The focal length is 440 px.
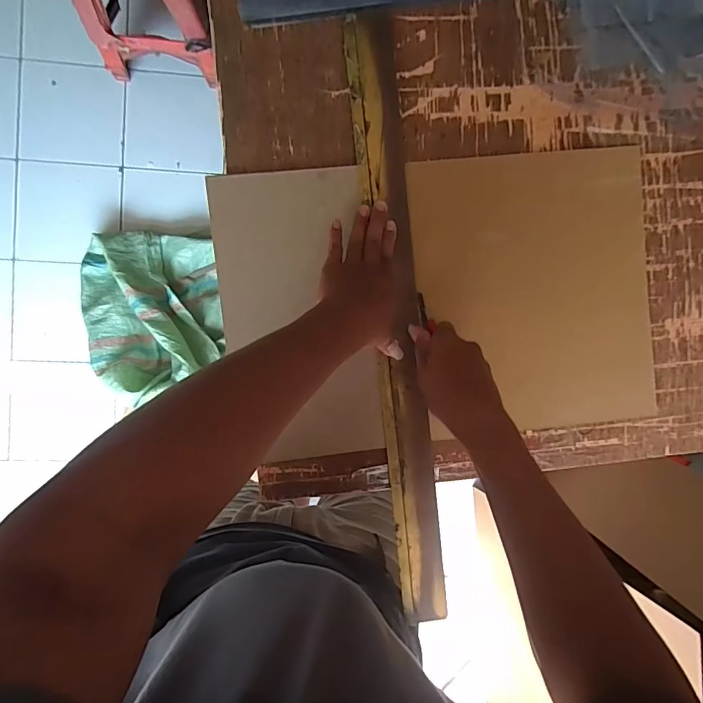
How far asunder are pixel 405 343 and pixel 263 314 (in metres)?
0.172

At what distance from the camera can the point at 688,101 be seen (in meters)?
0.565

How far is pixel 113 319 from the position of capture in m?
1.329

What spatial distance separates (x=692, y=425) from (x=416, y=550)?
402 millimetres

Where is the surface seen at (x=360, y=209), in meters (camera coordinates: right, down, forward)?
(0.011, -0.168, 0.523)

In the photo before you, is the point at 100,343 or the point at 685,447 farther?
the point at 100,343

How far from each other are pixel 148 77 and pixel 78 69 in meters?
0.218

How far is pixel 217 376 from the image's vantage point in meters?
0.287

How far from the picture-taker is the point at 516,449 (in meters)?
0.410

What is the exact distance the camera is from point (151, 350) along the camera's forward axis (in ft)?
4.532

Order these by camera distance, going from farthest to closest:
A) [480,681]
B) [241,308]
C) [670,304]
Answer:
[480,681] > [670,304] > [241,308]

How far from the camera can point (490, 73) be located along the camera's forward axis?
54.2 centimetres

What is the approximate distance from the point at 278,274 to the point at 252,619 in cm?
35.3

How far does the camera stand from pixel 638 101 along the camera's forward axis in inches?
22.03

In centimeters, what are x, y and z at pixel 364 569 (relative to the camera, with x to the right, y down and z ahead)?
(1.6, 27.4, 55.5)

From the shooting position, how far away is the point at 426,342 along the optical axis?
18.94 inches

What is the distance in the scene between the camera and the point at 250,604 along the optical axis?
1.090ft

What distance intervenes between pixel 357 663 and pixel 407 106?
557 mm

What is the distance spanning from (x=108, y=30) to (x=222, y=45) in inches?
39.09

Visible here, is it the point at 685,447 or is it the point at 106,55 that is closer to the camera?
the point at 685,447

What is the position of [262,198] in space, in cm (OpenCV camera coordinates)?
(-10.2, -17.6, 51.0)

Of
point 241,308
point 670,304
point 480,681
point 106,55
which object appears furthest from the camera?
point 480,681

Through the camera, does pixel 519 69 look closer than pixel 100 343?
Yes
